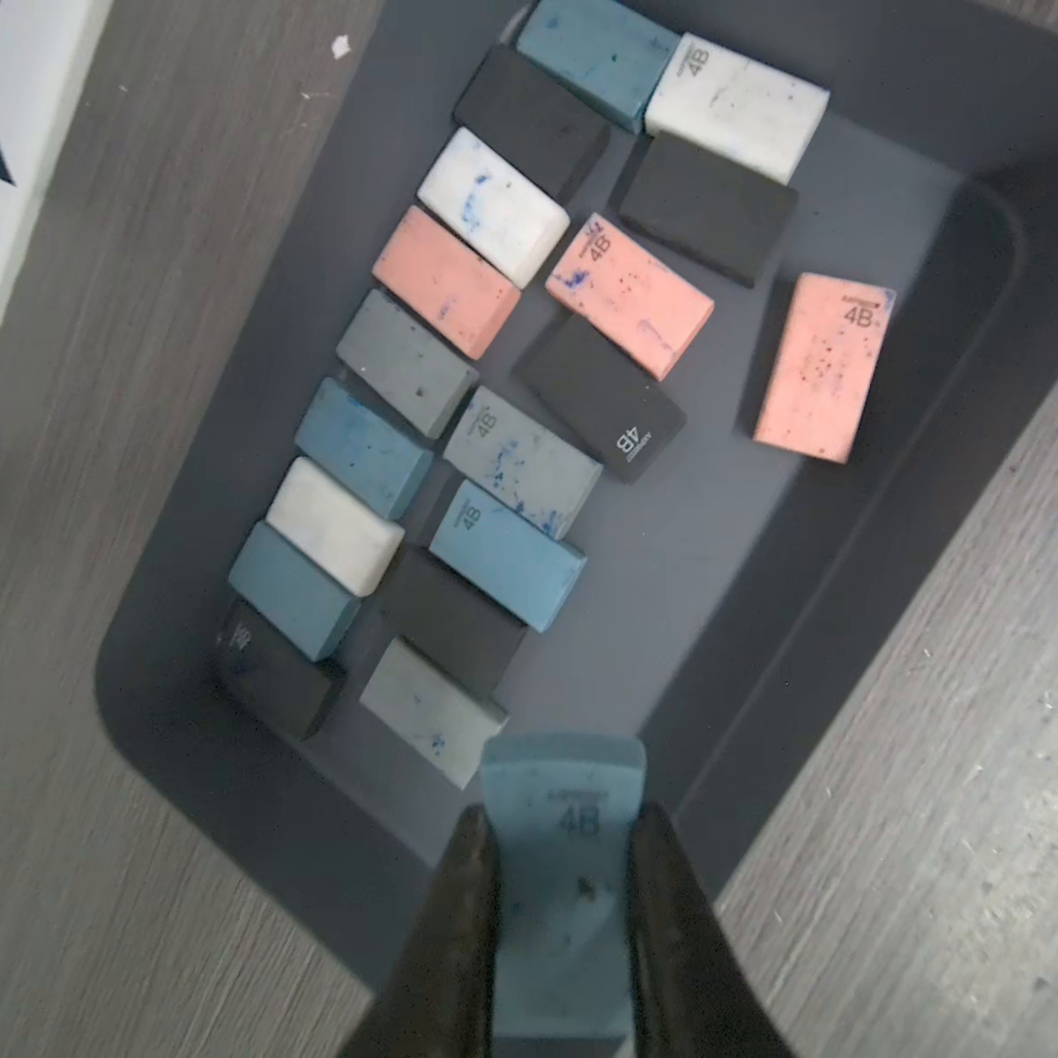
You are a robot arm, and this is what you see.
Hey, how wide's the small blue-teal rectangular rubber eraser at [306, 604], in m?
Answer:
0.025 meters.
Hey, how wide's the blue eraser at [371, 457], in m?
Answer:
0.025 meters.
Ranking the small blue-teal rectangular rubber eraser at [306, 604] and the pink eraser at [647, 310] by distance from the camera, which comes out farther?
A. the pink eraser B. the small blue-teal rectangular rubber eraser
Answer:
B.
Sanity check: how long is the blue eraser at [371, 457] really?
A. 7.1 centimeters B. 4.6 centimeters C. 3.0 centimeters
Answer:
B.
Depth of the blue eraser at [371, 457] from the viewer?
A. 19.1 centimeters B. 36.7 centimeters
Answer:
A.
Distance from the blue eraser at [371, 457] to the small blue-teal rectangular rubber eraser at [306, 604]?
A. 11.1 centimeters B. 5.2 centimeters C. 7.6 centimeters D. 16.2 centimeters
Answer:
B.
